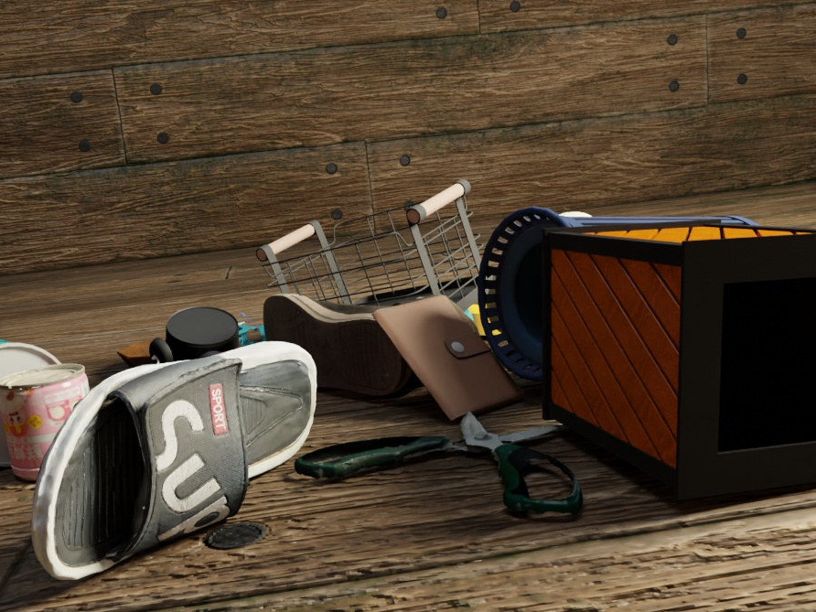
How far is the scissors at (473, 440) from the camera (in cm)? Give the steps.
Edge pixels: (295, 459), (582, 507)
Physical size across the view ≈ 19.5 cm
Apparent size = √((582 − 295)² + (507 − 459)²) = 291 px
Focal length ≈ 840 px
Depth = focal length × physical size / apparent size = 840 × 19.5 / 291 = 56.3 cm
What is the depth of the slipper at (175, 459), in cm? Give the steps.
Edge pixels: (31, 510), (317, 387)
Physical size across the view ≈ 19.3 cm
Apparent size = √((317 − 31)² + (510 − 387)²) = 311 px
Depth = focal length × physical size / apparent size = 840 × 19.3 / 311 = 52.1 cm
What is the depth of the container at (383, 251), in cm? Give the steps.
Edge pixels: (271, 287), (474, 231)
Physical size across the view ≈ 24.1 cm
Apparent size = √((474 − 271)² + (287 − 231)²) = 211 px
Depth = focal length × physical size / apparent size = 840 × 24.1 / 211 = 95.9 cm
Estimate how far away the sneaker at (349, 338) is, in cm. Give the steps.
Edge pixels: (266, 338), (407, 361)
Physical size across the view ≈ 14.2 cm
Apparent size = √((407 − 266)² + (361 − 338)²) = 143 px
Depth = focal length × physical size / apparent size = 840 × 14.2 / 143 = 83.4 cm
